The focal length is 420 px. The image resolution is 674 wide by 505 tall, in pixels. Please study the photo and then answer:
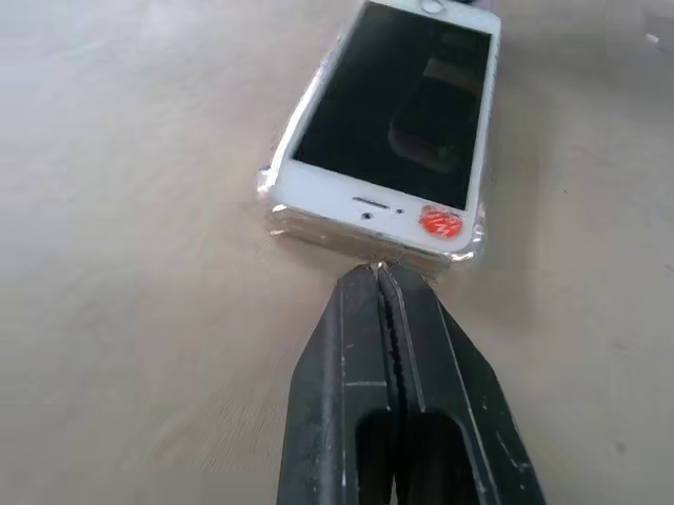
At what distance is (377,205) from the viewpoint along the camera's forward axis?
0.368 ft

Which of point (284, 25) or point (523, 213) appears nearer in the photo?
point (523, 213)

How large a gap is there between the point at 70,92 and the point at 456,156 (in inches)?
5.18

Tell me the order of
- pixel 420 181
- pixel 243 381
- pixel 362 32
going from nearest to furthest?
pixel 243 381
pixel 420 181
pixel 362 32

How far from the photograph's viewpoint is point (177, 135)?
13.6 centimetres

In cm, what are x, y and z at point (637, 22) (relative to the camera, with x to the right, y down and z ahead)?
(15.5, -12.1, 21.2)

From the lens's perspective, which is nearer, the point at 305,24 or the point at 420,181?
the point at 420,181

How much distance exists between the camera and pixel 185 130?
137 millimetres

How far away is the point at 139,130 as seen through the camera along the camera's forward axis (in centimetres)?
13.4

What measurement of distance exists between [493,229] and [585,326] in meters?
0.038

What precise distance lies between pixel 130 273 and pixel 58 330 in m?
0.020

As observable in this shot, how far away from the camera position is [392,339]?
67mm

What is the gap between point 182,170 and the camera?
127 millimetres

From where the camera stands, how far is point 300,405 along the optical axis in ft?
0.198

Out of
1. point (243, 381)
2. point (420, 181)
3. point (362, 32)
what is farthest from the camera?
point (362, 32)

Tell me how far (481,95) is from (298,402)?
0.404 ft

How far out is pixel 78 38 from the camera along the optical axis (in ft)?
0.518

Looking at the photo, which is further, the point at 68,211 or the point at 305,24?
the point at 305,24

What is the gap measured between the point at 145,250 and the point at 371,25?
11.4cm

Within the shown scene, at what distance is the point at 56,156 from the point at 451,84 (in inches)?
5.07

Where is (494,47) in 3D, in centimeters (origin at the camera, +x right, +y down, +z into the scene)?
(5.9, -7.9, 15.6)

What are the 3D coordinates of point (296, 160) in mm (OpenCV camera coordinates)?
(-11, -26, 116)

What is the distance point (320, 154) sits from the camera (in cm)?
11.9
